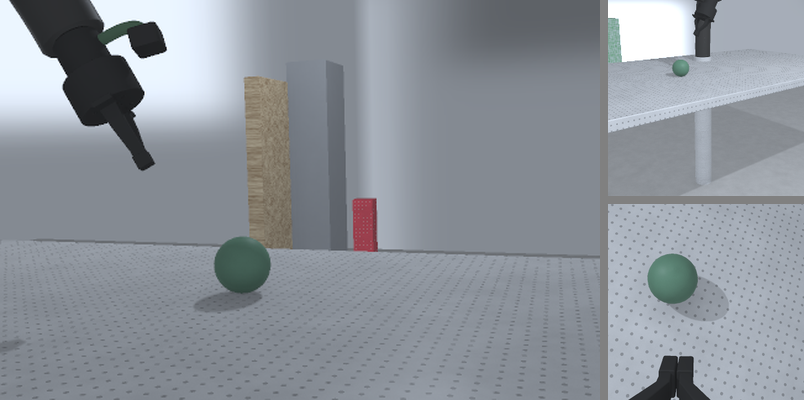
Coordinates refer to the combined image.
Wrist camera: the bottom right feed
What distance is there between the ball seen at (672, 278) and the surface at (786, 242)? Roughly 23.2 cm
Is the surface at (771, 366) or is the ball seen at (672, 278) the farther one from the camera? The surface at (771, 366)
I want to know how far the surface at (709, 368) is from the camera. Roughly 26.8 cm
